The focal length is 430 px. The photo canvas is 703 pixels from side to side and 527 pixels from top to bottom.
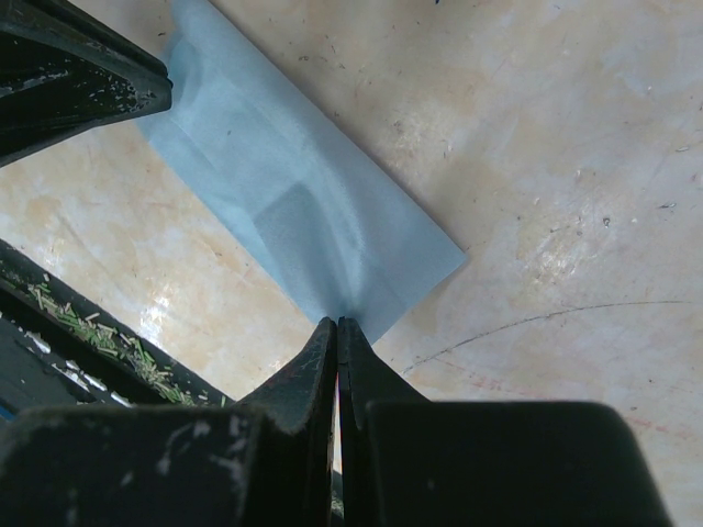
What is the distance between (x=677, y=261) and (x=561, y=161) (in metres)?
0.050

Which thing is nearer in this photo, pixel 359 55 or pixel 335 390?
pixel 335 390

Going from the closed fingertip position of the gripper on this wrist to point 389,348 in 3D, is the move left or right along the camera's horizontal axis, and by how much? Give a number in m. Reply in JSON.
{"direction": "right", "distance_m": 0.019}

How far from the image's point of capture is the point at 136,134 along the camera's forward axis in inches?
7.06

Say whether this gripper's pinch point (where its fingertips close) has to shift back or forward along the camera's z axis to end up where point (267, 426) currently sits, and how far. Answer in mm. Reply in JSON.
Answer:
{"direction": "back", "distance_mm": 116}

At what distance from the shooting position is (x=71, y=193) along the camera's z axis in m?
0.197

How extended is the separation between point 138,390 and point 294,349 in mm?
109

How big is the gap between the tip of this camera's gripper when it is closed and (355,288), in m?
0.017

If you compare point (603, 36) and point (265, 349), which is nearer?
point (603, 36)

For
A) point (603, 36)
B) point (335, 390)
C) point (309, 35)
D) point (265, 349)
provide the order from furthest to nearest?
point (265, 349) → point (309, 35) → point (603, 36) → point (335, 390)

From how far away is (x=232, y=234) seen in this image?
179 millimetres

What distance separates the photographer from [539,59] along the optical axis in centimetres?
13.3

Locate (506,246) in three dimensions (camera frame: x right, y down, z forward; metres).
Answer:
(0.055, -0.007, 0.153)

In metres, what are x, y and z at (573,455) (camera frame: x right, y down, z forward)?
(0.017, 0.014, 0.032)

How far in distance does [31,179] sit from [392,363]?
0.620 ft

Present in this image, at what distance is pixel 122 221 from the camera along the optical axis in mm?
194

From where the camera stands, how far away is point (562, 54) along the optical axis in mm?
131

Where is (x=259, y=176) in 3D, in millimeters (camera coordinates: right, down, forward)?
(-35, -35, 167)

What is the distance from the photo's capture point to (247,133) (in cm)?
16.3

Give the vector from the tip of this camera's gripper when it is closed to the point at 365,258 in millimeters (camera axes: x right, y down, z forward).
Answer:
(9, -23, 8)

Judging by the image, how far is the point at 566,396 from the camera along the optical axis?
0.165 metres

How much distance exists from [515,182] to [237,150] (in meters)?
0.103

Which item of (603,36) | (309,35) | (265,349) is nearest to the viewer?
(603,36)

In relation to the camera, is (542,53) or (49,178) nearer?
(542,53)

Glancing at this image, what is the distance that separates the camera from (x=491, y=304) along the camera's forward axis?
6.31 inches

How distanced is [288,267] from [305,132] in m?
0.052

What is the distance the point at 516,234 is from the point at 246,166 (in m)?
0.104
